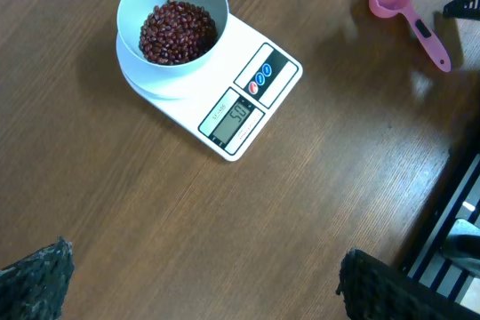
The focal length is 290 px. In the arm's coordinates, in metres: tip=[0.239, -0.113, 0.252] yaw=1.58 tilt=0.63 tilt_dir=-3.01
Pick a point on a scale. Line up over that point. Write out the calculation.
Scale: at (221, 100)
Going straight down, the gripper lands at: (227, 223)
Offset right in the image ≈ -0.008 m
Offset up in the image ≈ 0.148 m
Image right, in the arm's axes = (cos(yaw), sin(yaw)) = (cos(1.58), sin(1.58)) = (-0.009, 1.000)
Image up, in the arm's axes = (-sin(yaw), cos(yaw)) = (-1.000, -0.009)
Move = offset right * image right + offset up * image up = -0.008 * (-0.009, 1.000) + 0.148 * (-1.000, -0.009) = (-0.148, -0.009) m
Target = tip + move = (0.239, -0.113) + (-0.148, -0.009) = (0.091, -0.122) m
Length of the move = sqrt((-0.148)^2 + (-0.009)^2) = 0.148 m
Lined up to begin with (within 0.02 m)? 0.148 >= 0.02, so no
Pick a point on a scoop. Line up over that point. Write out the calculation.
Scoop: at (430, 40)
Going straight down, the gripper lands at: (227, 223)
Offset right in the image ≈ 0.250 m
Offset up in the image ≈ 0.226 m
Image right, in the arm's axes = (cos(yaw), sin(yaw)) = (cos(1.58), sin(1.58)) = (-0.009, 1.000)
Image up, in the arm's axes = (-sin(yaw), cos(yaw)) = (-1.000, -0.009)
Move = offset right * image right + offset up * image up = 0.250 * (-0.009, 1.000) + 0.226 * (-1.000, -0.009) = (-0.228, 0.248) m
Target = tip + move = (0.239, -0.113) + (-0.228, 0.248) = (0.011, 0.135) m
Length of the move = sqrt((-0.228)^2 + 0.248^2) = 0.337 m
Lined up to begin with (within 0.02 m)? 0.337 >= 0.02, so no
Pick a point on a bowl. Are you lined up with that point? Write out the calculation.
Bowl: at (131, 27)
Going straight down, the gripper lands at: (227, 223)
Offset right in the image ≈ -0.110 m
Offset up in the image ≈ 0.221 m
Image right, in the arm's axes = (cos(yaw), sin(yaw)) = (cos(1.58), sin(1.58)) = (-0.009, 1.000)
Image up, in the arm's axes = (-sin(yaw), cos(yaw)) = (-1.000, -0.009)
Move = offset right * image right + offset up * image up = -0.110 * (-0.009, 1.000) + 0.221 * (-1.000, -0.009) = (-0.220, -0.112) m
Target = tip + move = (0.239, -0.113) + (-0.220, -0.112) = (0.019, -0.225) m
Length of the move = sqrt((-0.220)^2 + (-0.112)^2) = 0.247 m
Lined up (within 0.02 m)? 0.247 >= 0.02, so no
